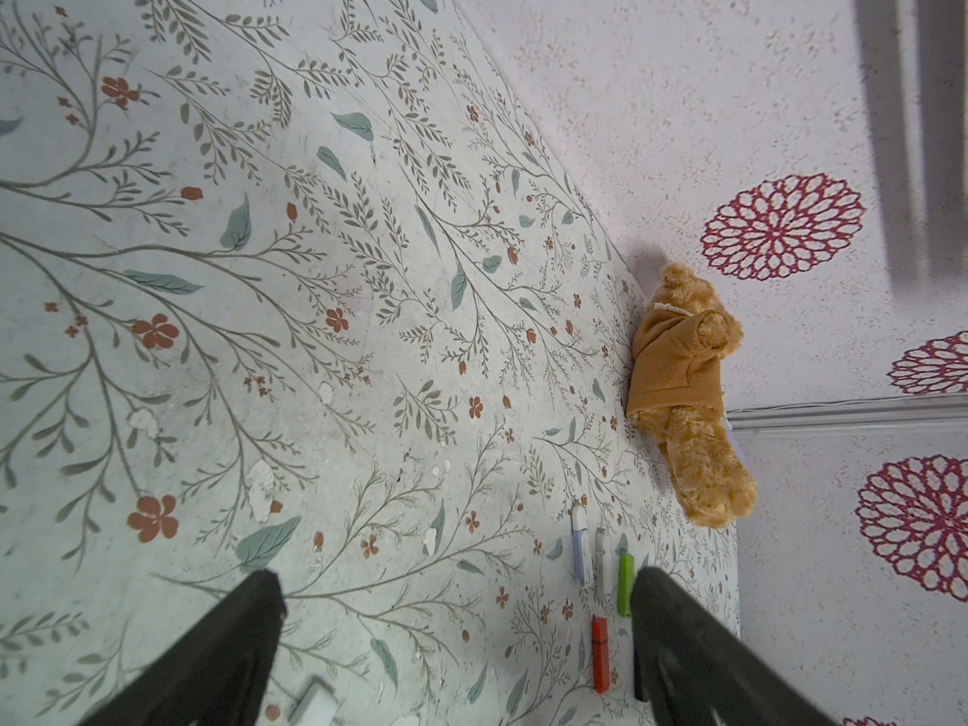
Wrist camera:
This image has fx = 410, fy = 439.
What is the distance between the camera and the orange drive located at (600,653) in inches? Answer: 15.2 inches.
Say the move that gets the fingers lined up with the orange drive located at (600,653). Report lengths in inches. Answer: 5.0 inches to the right and 12.6 inches down.
Compute the distance from the fingertips to the blue drive located at (579,556). Report lengths in inches. Answer: 13.1 inches.
